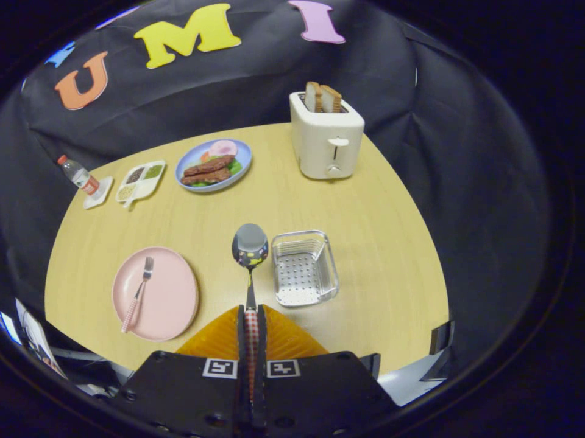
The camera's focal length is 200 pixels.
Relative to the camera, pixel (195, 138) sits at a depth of 581 millimeters.
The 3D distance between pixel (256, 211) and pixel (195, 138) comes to 446 millimeters.
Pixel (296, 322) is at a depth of 275 millimeters.
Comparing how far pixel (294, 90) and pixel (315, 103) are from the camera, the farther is pixel (294, 90).
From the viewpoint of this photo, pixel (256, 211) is 402 millimeters away.
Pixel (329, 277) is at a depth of 267 millimeters.
